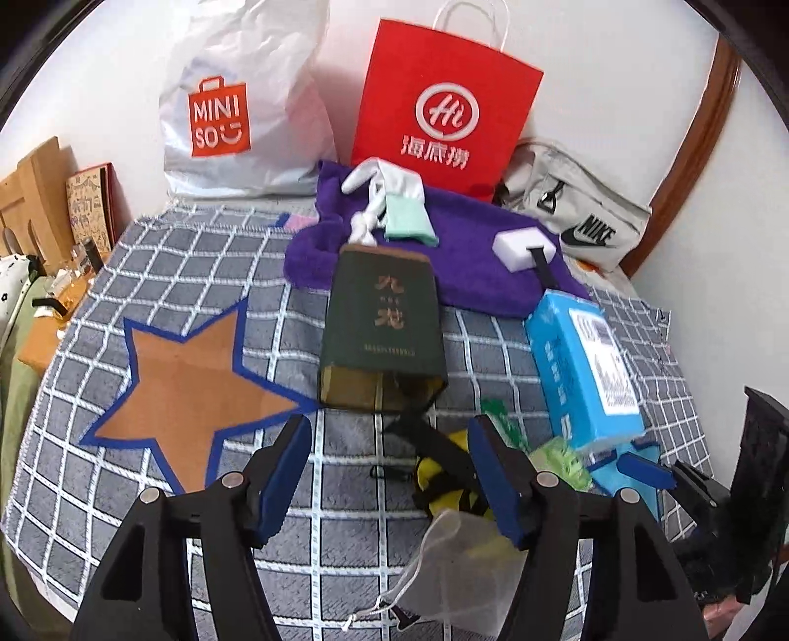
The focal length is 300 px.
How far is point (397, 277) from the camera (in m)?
0.222
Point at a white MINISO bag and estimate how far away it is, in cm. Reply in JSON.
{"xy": [236, 103], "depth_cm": 21.7}
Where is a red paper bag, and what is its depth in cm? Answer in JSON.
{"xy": [444, 108], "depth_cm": 30.7}
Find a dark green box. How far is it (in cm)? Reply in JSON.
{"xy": [382, 327], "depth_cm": 19.1}
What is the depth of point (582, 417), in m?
0.208
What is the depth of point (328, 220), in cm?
28.9
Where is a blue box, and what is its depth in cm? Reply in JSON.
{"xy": [584, 365], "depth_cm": 22.7}
